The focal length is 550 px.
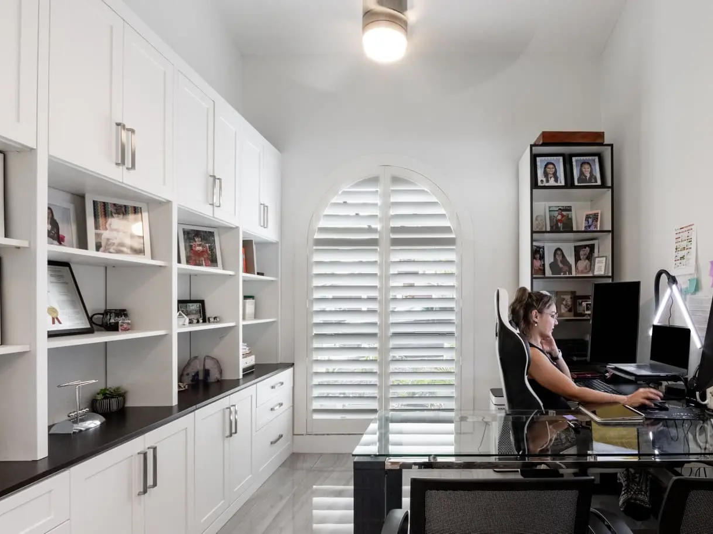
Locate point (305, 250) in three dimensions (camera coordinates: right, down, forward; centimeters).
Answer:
(-43, -14, 467)

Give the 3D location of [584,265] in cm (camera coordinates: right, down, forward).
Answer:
(173, -1, 422)

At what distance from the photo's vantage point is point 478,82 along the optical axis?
184 inches

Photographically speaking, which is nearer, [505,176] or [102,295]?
[102,295]

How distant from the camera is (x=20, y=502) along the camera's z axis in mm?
1578

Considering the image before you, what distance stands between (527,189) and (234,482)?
2898 millimetres

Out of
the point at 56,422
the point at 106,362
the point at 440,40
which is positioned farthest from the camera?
the point at 440,40

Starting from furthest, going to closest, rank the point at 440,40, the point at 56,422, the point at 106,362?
the point at 440,40 > the point at 106,362 > the point at 56,422

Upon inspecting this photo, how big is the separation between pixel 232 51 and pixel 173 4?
42.9 inches

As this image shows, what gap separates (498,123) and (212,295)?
2732mm

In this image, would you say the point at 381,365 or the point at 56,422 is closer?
the point at 56,422

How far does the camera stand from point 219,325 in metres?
3.40

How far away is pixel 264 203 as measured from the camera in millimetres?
4226

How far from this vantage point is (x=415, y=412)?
234 cm

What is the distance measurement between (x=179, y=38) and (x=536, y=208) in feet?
9.28

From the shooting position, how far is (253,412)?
3.62 meters

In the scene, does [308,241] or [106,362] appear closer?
[106,362]

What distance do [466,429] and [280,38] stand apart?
12.1 feet

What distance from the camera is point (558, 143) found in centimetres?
400

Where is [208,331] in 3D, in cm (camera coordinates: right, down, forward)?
(-98, 43, 367)

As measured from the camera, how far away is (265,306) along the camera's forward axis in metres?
4.64

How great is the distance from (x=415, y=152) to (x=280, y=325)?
1848 millimetres

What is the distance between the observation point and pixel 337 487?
3763 millimetres
